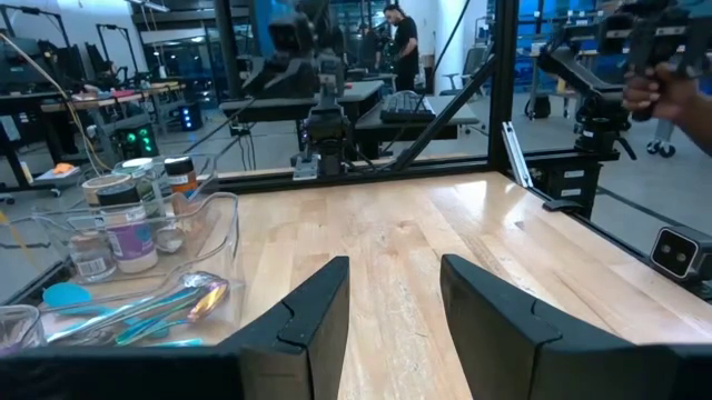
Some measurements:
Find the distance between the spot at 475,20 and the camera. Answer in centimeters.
It's 507 cm away.
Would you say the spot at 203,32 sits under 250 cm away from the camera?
no
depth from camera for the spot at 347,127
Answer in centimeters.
I'd estimate 74 cm.
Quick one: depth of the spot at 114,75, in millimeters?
The depth is 4179 mm.
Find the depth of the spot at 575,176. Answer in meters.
0.79 m or so.
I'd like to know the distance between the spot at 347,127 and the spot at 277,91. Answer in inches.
About 9 in.
